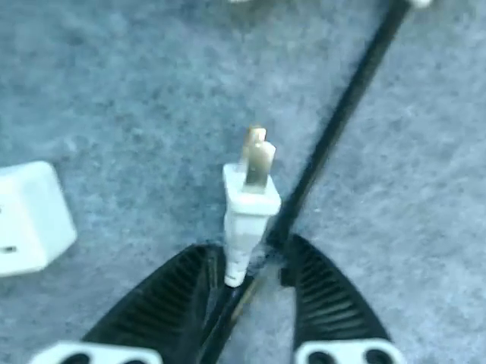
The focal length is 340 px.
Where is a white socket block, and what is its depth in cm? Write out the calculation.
Pixel: (31, 221)
Edges: (38, 161), (38, 270)
Span in pixels = 270 - 161 = 109 px
True span ≈ 3.5 cm
Depth = focal length * true span / span in pixels = 340 * 3.5 / 109 = 10.9 cm
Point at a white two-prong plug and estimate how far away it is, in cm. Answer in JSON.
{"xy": [250, 192], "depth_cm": 10.2}
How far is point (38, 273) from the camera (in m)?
0.131
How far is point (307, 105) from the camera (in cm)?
10.7
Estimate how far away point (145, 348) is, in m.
0.081
